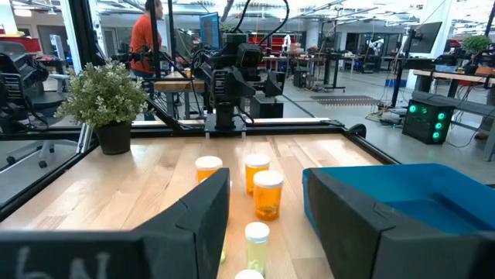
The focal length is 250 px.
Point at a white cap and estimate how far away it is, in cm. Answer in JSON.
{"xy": [268, 178], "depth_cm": 37.8}
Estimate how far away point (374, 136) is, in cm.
285.0
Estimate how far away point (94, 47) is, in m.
0.678
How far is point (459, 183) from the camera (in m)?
0.393
